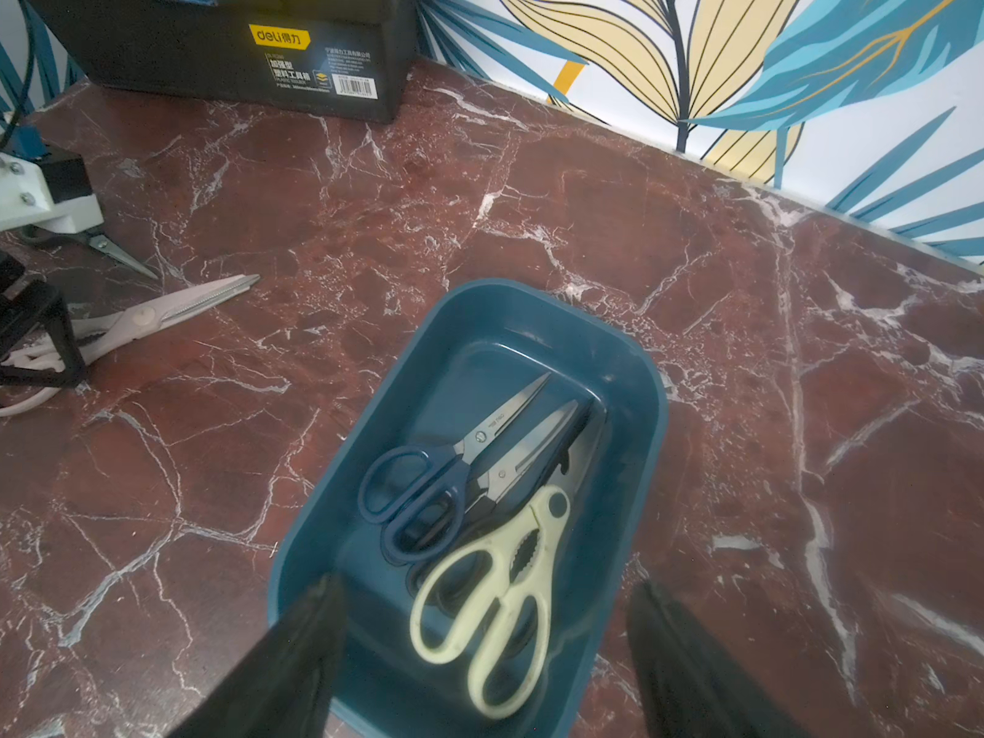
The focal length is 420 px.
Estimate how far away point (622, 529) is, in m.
0.232
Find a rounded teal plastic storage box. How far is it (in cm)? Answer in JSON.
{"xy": [531, 301], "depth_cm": 29.6}
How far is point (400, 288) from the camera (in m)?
0.363
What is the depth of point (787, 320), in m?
0.370
